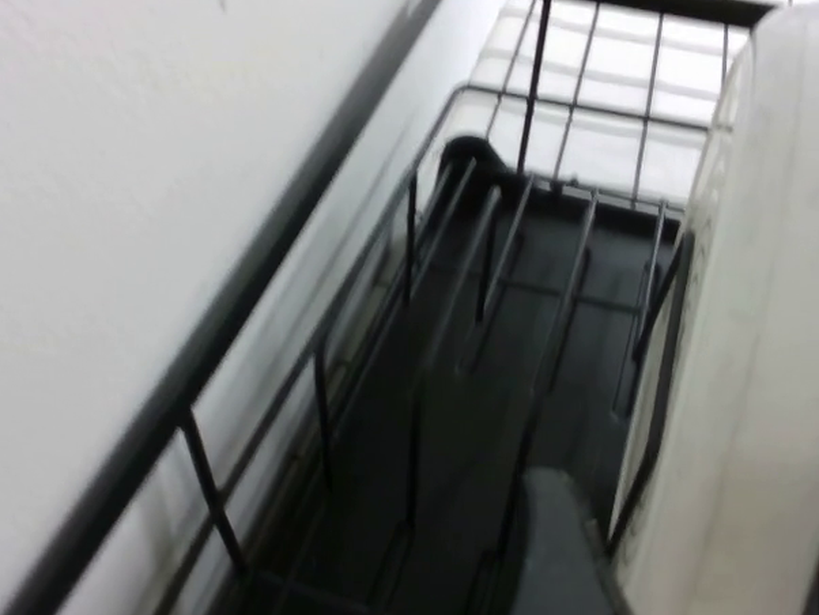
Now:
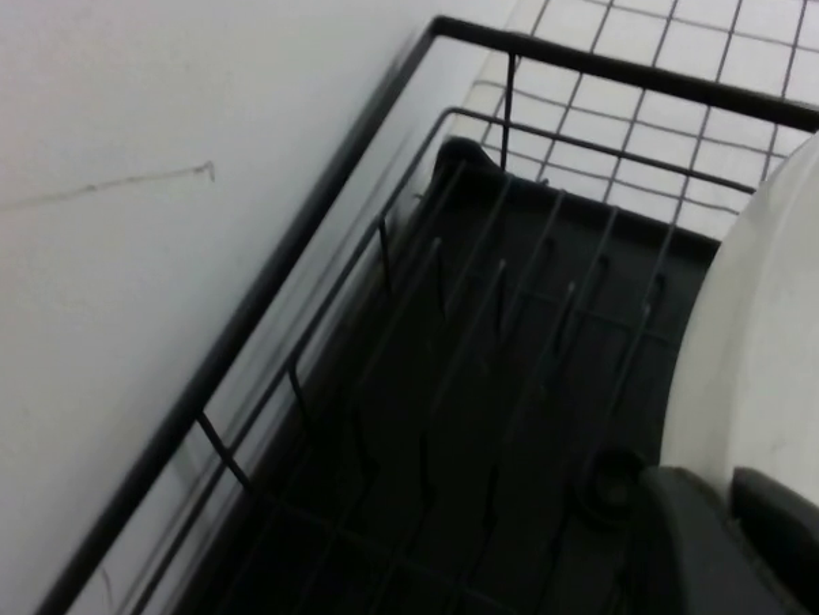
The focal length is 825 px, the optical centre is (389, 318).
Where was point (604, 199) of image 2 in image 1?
[633, 201]
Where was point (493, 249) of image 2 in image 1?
[521, 257]
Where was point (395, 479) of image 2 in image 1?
[443, 541]
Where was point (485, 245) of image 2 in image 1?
[510, 254]
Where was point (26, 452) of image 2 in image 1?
out of view
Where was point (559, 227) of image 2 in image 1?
[595, 231]
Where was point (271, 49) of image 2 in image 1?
out of view
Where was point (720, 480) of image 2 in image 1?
on the gripper
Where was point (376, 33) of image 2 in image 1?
out of view
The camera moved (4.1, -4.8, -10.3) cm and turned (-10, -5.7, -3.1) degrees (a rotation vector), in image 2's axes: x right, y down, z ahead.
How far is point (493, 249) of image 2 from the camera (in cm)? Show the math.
Same point in image 1: (521, 257)
Lens distortion: small
Corrected for the turn = (521, 257) rotated by (10, 5.7, 3.1) degrees = (619, 116)
Shift in y = 116 − 249 = -133 px
Pixels from centre = 116 − 318 = -202 px
Depth = (focal length × move down − pixels from centre × move ahead) / shift = (825 × (-4.8) − (-202) × (-10.3)) / (-133) = (-3960 − 2080.6) / (-133) = -6040.6 / (-133) = 45.4 cm
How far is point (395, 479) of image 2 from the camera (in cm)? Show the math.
Same point in image 1: (443, 541)
Lens distortion: small
Corrected for the turn = (443, 541) rotated by (10, 5.7, 3.1) degrees = (515, 398)
Shift in x = 515 − 395 = 120 px
Pixels from centre = 515 − 389 = 126 px
Depth = (focal length × move right − pixels from centre × move ahead) / shift = (825 × 4.1 − 126 × (-10.3)) / 120 = (3382.5 − (-1297.8)) / 120 = 4680.3 / 120 = 39.0 cm
